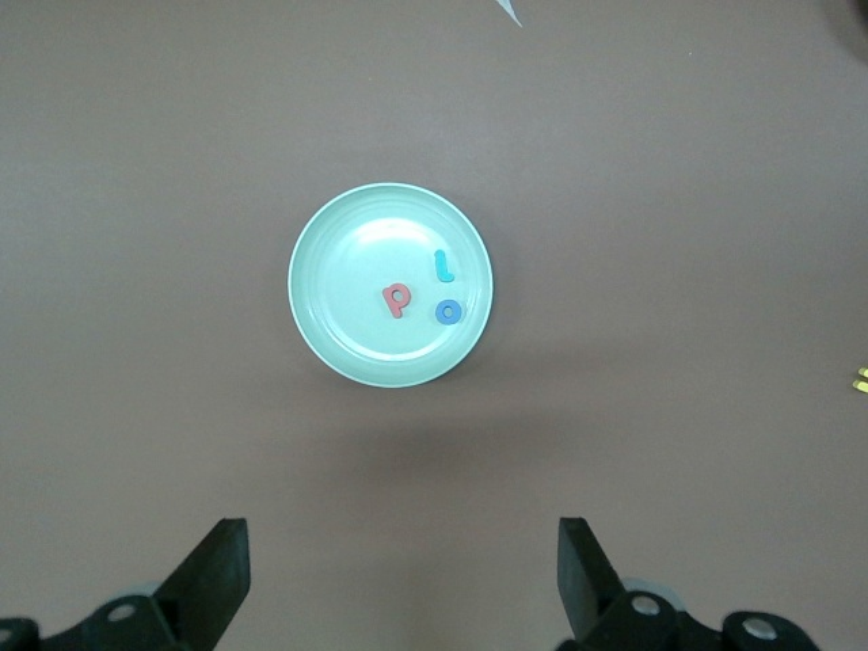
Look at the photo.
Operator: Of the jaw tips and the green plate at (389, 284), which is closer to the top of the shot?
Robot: The green plate at (389, 284)
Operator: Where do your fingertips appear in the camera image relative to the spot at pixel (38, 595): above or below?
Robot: Above
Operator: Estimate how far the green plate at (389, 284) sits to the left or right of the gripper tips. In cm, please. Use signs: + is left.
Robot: 4
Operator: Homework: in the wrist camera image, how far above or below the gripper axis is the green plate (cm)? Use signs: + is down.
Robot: -8
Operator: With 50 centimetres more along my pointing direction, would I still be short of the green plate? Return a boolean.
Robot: False
